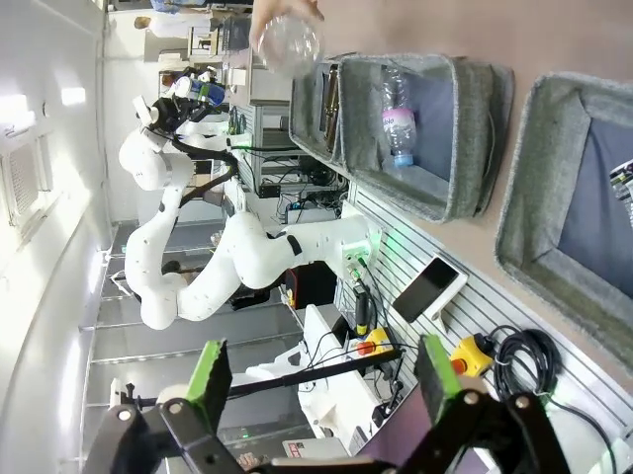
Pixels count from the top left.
Distance of the Can basket at pixel (x=554, y=197) from the lens? (Unit: centimetres)
Answer: It's about 35 cm away.
Can you tell how far the point at (x=149, y=205) is from the camera? (Unit: centimetres)
Answer: I'd say 484 cm.
What's the z-distance of the point at (x=122, y=86) from the camera? (Unit: centimetres)
Answer: Its depth is about 438 cm.
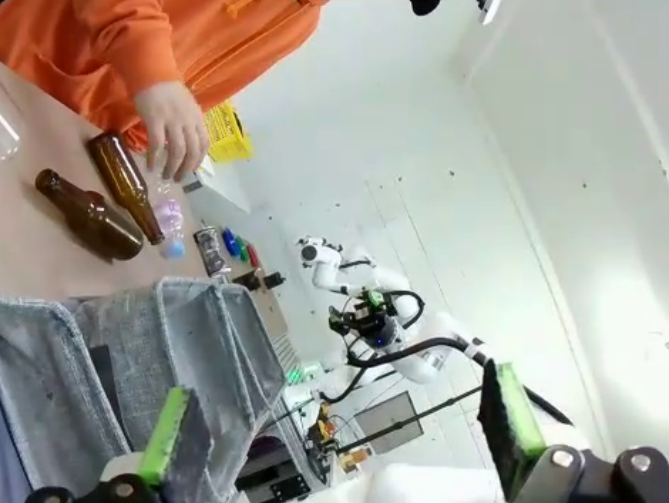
Distance of the grey basket at pixel (x=4, y=356) from the lens? (Unit: centimetres)
Answer: It's about 32 cm away.
Can you tell how far the point at (x=319, y=382) is from the camera? (Unit: centimetres)
Answer: I'd say 251 cm.
What's the z-distance of the point at (x=208, y=79) from the camera? (Unit: centimetres)
Answer: Its depth is about 84 cm.
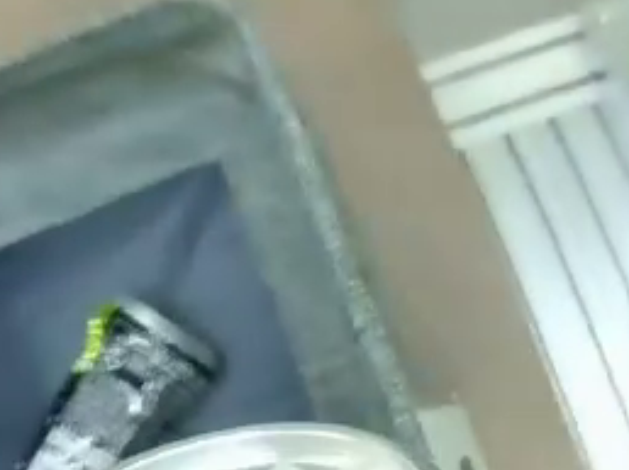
Distance of the dark can at pixel (x=96, y=424) from the lens? (Unit: centimetres)
Answer: It's about 30 cm away.
Can you tell how far the point at (x=74, y=449) is from the camera? (Unit: centimetres)
Answer: I'd say 30 cm.
What's the z-distance of the point at (x=191, y=200) from the camera? (Unit: centimetres)
Answer: Its depth is about 37 cm.
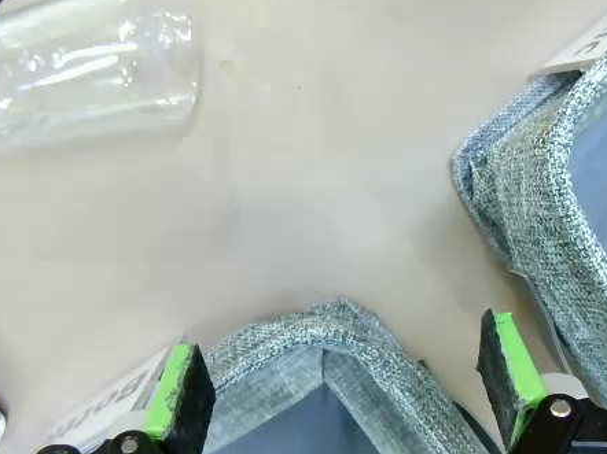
Distance of the point at (x=463, y=52) from the lens? (Unit: centimetres)
Answer: It's about 24 cm away.
Can you tell how far the point at (x=199, y=235) is from the camera? (Unit: centimetres)
Answer: I'd say 26 cm.
What's the z-distance of the point at (x=206, y=323) from the camera? (Unit: centimetres)
Answer: Its depth is about 26 cm.
